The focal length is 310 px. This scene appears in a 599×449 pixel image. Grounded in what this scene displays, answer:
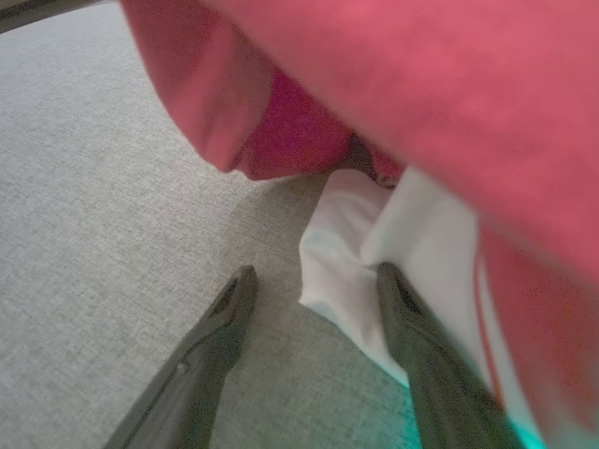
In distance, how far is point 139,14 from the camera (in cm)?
7.2

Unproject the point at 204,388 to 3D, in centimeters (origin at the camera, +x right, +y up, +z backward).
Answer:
(-2.1, -3.6, -6.7)

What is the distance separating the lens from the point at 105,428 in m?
0.078

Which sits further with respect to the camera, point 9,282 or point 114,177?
point 114,177

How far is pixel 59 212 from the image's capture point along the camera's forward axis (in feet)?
0.429

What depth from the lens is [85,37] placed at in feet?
0.926

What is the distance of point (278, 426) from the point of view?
0.074m

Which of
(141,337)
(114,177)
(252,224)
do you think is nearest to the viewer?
(141,337)

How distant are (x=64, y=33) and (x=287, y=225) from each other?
0.334 m

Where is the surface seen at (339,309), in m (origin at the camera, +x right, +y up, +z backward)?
(0.011, -0.025, -0.089)

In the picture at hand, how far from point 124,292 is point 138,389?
0.033m

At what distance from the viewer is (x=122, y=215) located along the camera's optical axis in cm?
12.5

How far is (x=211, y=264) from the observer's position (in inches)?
4.18

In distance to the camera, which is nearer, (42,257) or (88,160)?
(42,257)

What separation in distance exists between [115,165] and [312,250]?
0.104 m

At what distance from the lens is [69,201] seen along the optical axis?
13.4 centimetres

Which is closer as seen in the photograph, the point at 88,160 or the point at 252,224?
the point at 252,224

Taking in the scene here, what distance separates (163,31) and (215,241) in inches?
2.47

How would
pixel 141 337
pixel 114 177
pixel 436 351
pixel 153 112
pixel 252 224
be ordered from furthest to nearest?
1. pixel 153 112
2. pixel 114 177
3. pixel 252 224
4. pixel 141 337
5. pixel 436 351

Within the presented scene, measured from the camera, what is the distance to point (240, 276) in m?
0.095

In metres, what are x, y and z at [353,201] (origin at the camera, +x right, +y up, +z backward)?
(0.020, 0.008, -0.116)

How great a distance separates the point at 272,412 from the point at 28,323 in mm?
87

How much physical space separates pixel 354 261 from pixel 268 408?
0.051m
